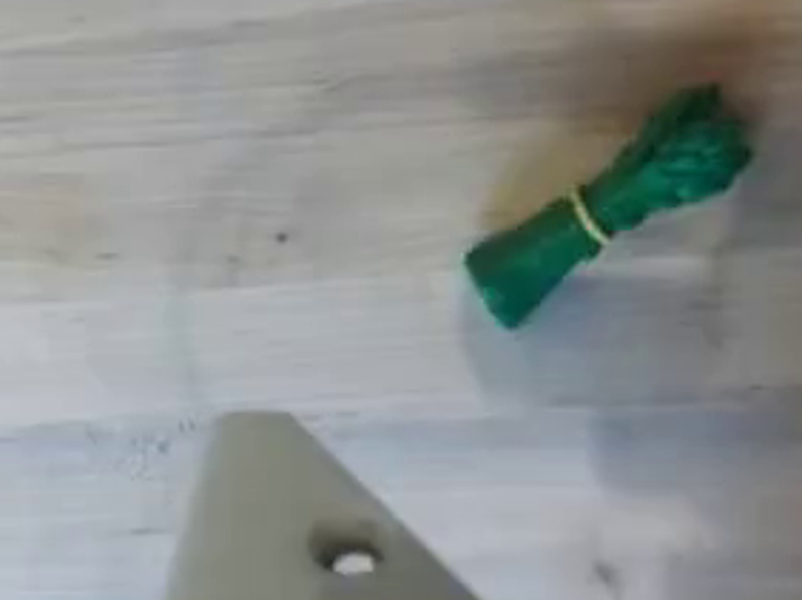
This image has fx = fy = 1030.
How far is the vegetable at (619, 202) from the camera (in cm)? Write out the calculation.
Physical size ≈ 9.9 cm
Opposite edges: (483, 306), (737, 114)
Size in pixels = sqrt((737 - 483)^2 + (306 - 114)^2) = 318 px
Depth = focal length * physical size / size in pixels = 1030 * 9.9 / 318 = 32.1 cm
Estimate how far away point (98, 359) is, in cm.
38.2
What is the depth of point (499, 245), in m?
0.337
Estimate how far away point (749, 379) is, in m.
0.338
